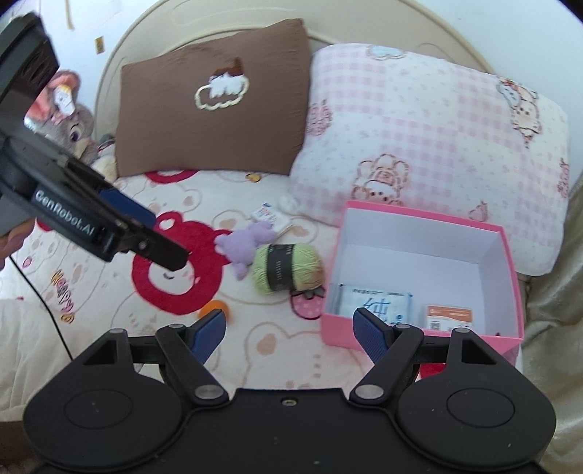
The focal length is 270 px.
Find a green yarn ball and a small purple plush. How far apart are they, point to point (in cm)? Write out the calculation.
Green yarn ball: pixel (306, 262), depth: about 41.1 cm
Small purple plush: pixel (239, 245), depth: about 48.9 cm
Offset across the image: about 11.8 cm
Depth offset = 48.9 - 41.1 = 7.8 cm
Distance = sqrt(offset across the image^2 + depth offset^2) = sqrt(11.8^2 + 7.8^2) = 14.1 cm
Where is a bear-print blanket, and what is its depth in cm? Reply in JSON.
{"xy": [272, 346], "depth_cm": 39.4}
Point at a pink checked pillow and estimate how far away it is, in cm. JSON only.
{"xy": [401, 127], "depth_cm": 43.1}
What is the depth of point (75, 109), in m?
0.495
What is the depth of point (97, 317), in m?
0.425
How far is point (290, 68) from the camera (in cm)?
46.1
